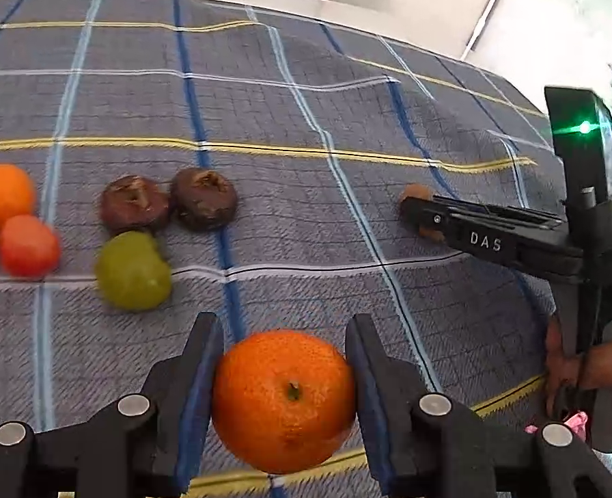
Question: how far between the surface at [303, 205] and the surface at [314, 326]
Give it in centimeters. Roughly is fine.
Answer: about 9 cm

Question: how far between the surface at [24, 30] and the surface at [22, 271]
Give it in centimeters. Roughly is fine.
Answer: about 33 cm

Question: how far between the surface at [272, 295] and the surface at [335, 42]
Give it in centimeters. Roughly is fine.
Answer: about 41 cm

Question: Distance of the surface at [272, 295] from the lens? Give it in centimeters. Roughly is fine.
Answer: about 23 cm

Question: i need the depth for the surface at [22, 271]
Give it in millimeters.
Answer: about 172 mm

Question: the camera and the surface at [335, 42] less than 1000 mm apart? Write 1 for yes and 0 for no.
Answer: 1

